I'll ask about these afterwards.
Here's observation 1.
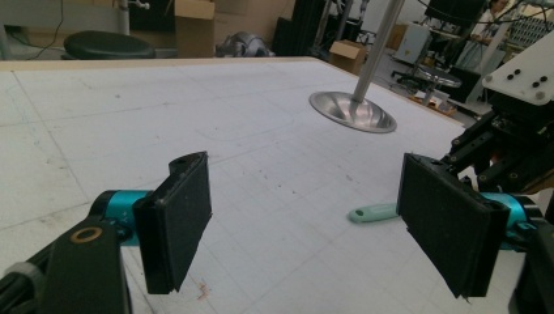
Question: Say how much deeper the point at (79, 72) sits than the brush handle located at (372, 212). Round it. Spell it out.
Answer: five inches

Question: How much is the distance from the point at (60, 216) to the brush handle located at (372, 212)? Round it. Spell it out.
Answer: nine inches

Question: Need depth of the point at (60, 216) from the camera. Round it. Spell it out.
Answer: seven inches

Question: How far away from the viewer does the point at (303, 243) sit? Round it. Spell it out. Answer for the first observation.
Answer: eight inches

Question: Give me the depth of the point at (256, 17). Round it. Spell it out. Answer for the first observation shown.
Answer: one hundred twenty-two inches

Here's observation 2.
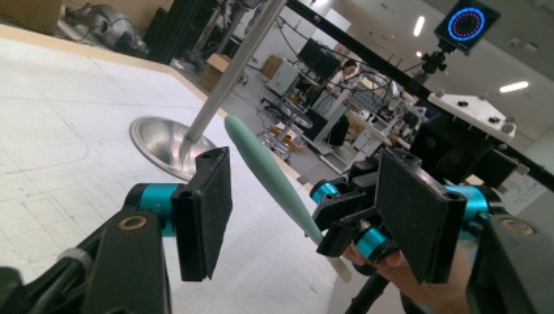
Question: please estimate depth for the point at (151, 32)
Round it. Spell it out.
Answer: one hundred nineteen inches

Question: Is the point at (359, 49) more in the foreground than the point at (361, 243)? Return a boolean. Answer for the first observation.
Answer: false

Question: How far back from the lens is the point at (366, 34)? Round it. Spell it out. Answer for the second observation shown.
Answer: one hundred seventy-two inches

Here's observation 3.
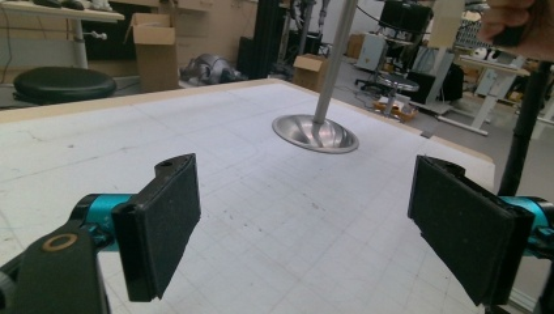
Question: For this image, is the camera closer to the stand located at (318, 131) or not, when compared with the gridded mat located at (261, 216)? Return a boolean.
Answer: false

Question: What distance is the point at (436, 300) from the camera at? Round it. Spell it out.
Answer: nine inches

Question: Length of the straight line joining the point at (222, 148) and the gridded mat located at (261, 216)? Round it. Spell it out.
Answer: five inches

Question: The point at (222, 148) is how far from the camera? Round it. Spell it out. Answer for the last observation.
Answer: fifteen inches

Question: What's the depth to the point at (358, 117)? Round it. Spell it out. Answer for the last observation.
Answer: twenty-four inches

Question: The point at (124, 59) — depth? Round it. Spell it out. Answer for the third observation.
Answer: ninety-seven inches

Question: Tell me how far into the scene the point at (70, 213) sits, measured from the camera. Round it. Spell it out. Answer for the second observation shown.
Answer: nine inches

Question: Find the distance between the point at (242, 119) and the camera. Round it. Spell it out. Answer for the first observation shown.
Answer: fourteen inches

